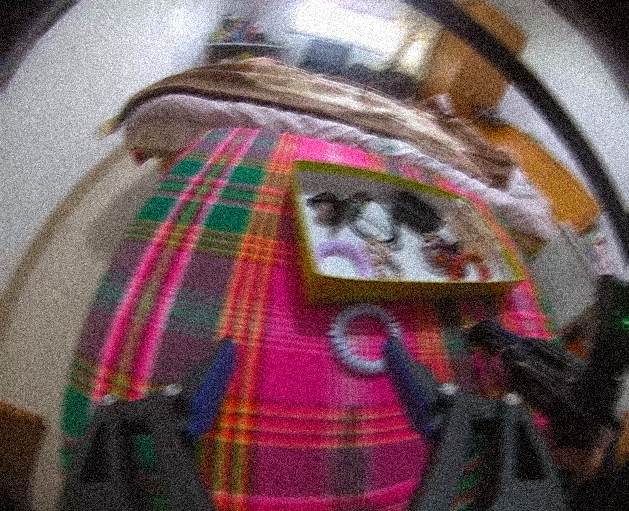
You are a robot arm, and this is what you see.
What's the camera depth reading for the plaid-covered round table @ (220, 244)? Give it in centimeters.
18.2
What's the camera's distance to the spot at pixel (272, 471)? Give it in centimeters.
9.8
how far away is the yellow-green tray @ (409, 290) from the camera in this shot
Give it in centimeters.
17.0
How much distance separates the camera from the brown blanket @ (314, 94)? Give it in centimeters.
78.5
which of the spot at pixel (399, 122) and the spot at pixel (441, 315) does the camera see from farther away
spot at pixel (399, 122)
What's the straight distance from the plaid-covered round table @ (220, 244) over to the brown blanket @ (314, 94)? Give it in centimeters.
93.9
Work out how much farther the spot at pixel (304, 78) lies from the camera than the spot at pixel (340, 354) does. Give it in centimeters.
80.1
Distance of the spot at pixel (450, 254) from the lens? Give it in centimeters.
22.5
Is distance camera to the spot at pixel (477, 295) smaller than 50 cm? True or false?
true
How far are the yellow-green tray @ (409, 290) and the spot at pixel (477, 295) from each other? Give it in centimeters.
11.4
